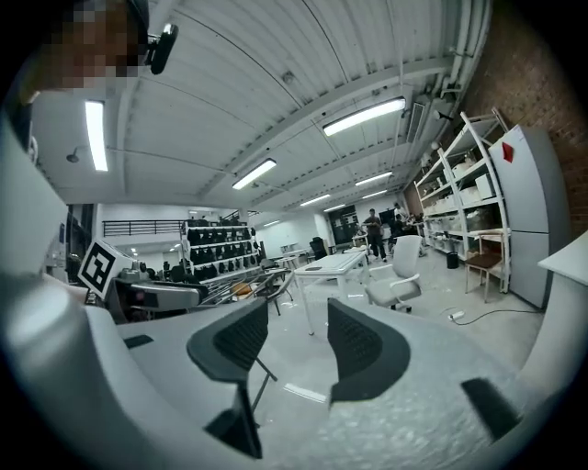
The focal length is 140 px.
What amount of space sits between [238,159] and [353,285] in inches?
132.91

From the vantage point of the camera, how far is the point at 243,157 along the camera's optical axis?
231.6cm

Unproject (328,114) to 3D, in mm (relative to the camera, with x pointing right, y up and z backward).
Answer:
(529, 1859, -1806)

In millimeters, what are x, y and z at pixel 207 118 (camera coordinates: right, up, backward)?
(-1209, 1522, -1391)

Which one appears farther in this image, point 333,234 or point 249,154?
point 333,234

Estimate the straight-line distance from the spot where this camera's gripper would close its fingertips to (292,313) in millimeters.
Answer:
2312

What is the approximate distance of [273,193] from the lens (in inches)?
176.45

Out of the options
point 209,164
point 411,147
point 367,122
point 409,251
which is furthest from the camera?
point 411,147

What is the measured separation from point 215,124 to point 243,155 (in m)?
0.796

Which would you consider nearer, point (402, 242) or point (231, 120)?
point (402, 242)

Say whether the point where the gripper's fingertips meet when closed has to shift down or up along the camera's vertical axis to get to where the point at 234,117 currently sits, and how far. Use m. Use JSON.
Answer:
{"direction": "up", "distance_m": 1.639}

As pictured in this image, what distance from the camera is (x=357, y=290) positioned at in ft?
7.496

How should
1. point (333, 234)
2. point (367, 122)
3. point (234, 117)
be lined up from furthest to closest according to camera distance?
point (333, 234), point (367, 122), point (234, 117)

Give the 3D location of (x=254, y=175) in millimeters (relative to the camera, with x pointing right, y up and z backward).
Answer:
(-815, 1089, -2615)

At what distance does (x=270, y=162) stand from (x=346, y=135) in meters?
1.658

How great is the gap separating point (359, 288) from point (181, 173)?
13.977 ft

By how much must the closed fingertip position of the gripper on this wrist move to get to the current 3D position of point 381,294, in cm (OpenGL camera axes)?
(81.8, -55.4, -100.1)

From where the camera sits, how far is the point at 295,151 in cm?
269.6

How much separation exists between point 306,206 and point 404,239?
3.896 m

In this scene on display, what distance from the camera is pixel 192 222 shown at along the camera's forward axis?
2.773 meters

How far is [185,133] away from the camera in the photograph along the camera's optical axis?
146.5cm

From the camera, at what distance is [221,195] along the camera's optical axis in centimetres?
389.1

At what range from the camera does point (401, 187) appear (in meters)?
4.334

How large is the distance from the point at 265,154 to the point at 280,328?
119.06 inches

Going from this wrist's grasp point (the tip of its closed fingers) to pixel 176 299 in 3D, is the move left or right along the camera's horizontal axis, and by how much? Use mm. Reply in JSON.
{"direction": "left", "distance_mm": 158}

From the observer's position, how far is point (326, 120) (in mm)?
1948

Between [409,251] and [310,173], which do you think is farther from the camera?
[310,173]
